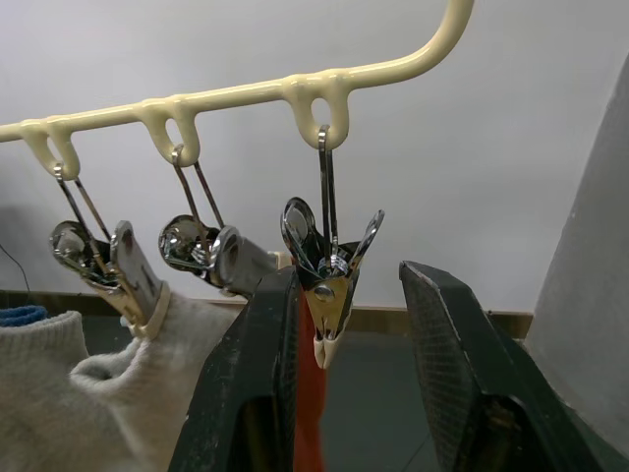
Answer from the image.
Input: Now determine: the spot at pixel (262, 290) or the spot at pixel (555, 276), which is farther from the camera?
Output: spot at pixel (555, 276)
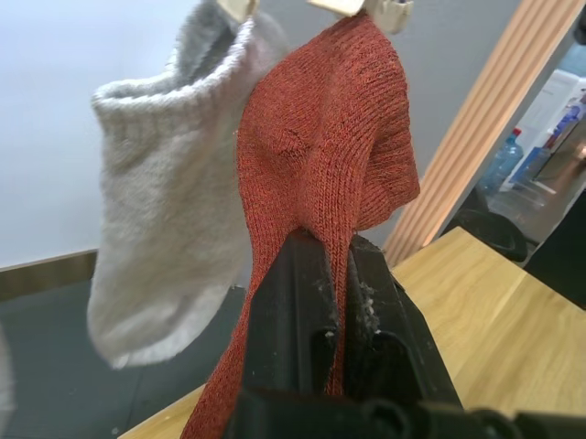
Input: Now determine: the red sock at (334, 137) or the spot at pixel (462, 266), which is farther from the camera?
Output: spot at pixel (462, 266)
